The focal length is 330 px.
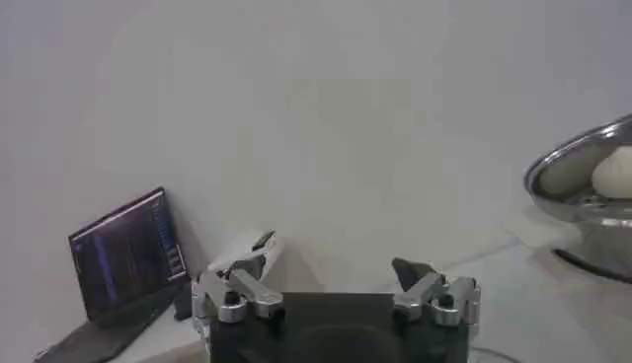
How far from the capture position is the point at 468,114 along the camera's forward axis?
2.150 feet

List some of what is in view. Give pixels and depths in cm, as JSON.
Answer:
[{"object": "laptop", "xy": [128, 258], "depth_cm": 84.9}]

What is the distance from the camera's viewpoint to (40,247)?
961 millimetres

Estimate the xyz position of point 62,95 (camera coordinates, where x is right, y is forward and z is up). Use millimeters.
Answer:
(-656, 834, 234)

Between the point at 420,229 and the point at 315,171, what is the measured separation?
27.1 centimetres

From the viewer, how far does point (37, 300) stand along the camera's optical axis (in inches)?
39.68

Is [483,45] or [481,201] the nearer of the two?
[483,45]

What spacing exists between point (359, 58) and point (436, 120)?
205mm

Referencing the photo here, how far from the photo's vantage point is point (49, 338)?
1.026m

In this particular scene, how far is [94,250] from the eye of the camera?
0.883m

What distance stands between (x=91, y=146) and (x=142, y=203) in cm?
20.8

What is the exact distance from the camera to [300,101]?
72.1 cm

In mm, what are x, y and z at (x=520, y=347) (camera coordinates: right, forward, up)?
(293, 464, -233)

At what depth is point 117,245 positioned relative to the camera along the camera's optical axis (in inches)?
33.94

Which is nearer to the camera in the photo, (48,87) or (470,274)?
(470,274)

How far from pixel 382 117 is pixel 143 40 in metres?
0.585

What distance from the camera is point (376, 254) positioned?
0.769m

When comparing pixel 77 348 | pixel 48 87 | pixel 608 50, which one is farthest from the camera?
pixel 48 87
